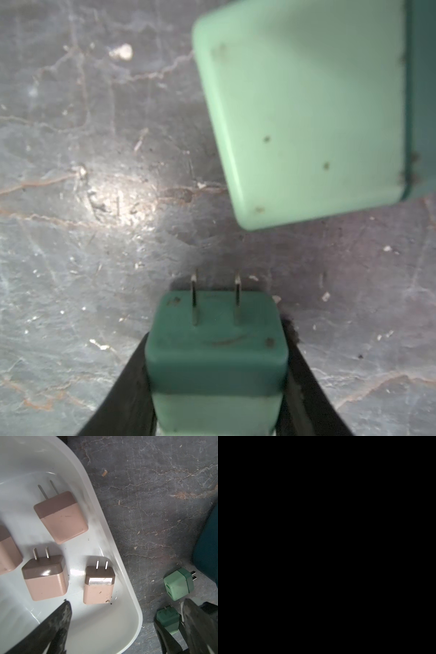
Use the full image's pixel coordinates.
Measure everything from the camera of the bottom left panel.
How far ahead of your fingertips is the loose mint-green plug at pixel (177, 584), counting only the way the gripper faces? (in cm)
Estimated 10.4 centimetres.
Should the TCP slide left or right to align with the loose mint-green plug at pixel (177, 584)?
Right, I think.
